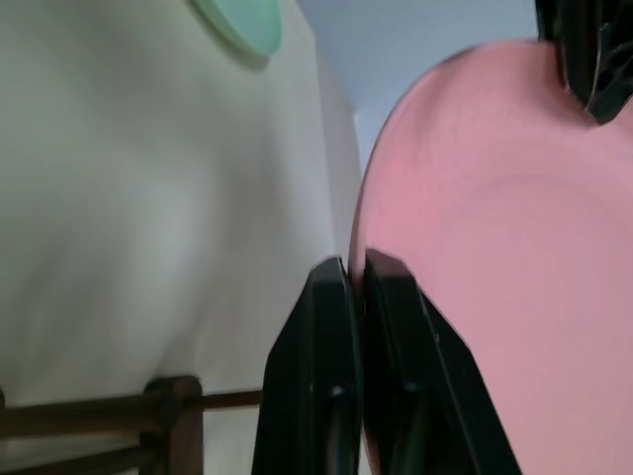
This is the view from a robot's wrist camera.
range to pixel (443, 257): 12.6 centimetres
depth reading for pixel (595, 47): 14.3 centimetres
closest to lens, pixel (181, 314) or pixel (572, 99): pixel (572, 99)
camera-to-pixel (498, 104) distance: 14.2 centimetres
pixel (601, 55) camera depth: 14.5 centimetres
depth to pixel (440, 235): 12.8 centimetres
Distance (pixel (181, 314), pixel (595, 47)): 23.6 centimetres
